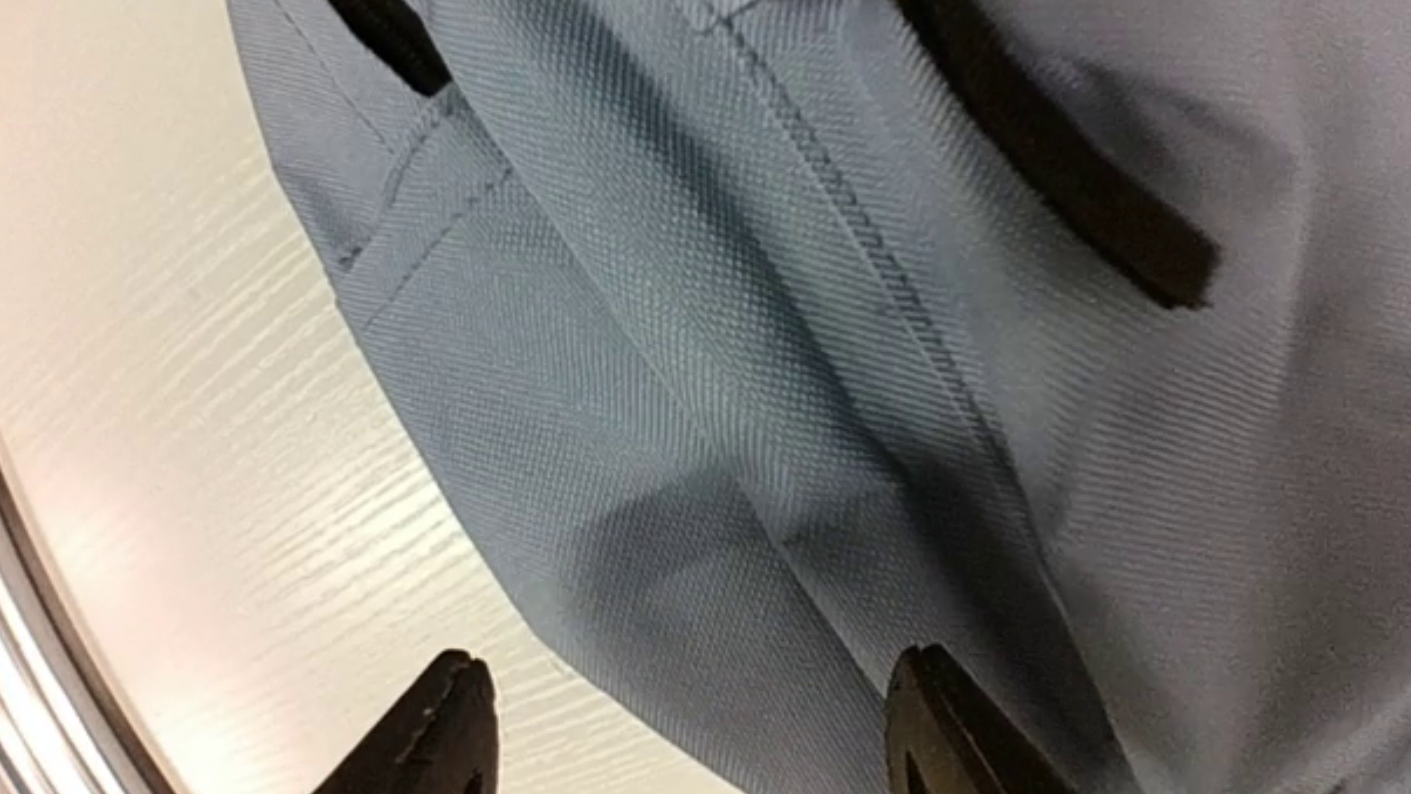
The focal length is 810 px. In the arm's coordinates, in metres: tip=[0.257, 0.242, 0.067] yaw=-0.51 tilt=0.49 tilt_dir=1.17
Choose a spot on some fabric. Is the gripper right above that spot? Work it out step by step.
Fabric: pixel (857, 256)
Spot straight below the gripper: (722, 617)
Gap right in the image: about 0.019 m
Gap up in the image: about 0.054 m
Image right, in the arm's axes = (cos(yaw), sin(yaw)) = (cos(-0.51), sin(-0.51)) = (0.873, -0.488)
Image up, in the arm's axes = (-sin(yaw), cos(yaw)) = (0.488, 0.873)
Move = gap right * image right + gap up * image up = 0.019 * (0.873, -0.488) + 0.054 * (0.488, 0.873) = (0.043, 0.038) m
New position = tip + move = (0.257, 0.242) + (0.043, 0.038) = (0.300, 0.280) m
Length of the move = sqrt(0.043^2 + 0.038^2) = 0.057 m
Lined up (within 0.02 m)? 0.057 >= 0.02, so no
